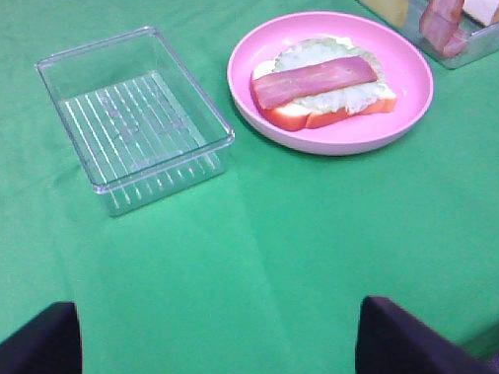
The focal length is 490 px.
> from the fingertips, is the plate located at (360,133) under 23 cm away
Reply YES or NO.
NO.
